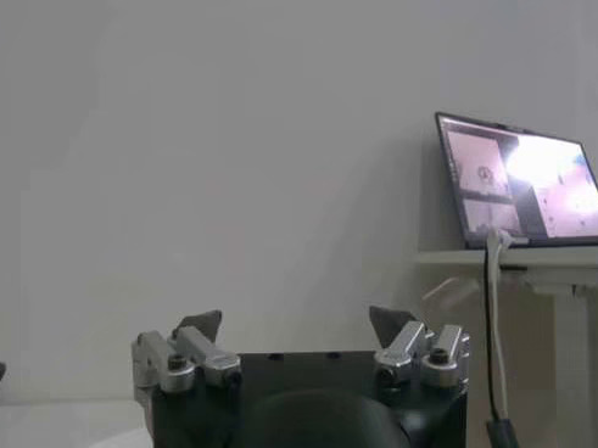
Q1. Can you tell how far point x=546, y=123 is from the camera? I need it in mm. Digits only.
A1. 860

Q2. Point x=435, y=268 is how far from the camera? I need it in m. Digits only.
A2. 0.686

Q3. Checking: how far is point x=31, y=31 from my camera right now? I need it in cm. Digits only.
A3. 52.1

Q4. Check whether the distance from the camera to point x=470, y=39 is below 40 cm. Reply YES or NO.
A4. NO

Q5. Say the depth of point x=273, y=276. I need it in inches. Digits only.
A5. 24.4

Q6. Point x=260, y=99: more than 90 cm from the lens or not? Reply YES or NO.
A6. NO

